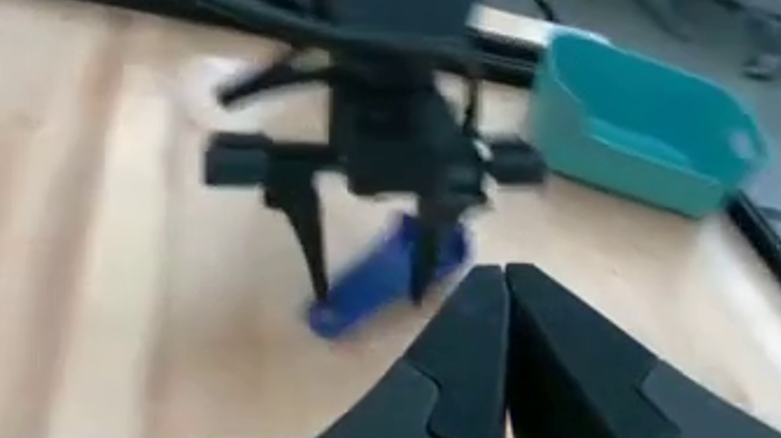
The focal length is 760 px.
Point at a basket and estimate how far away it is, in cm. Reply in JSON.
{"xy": [642, 129], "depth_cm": 73.8}
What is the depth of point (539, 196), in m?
0.609
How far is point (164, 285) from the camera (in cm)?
40.9
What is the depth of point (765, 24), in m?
4.361
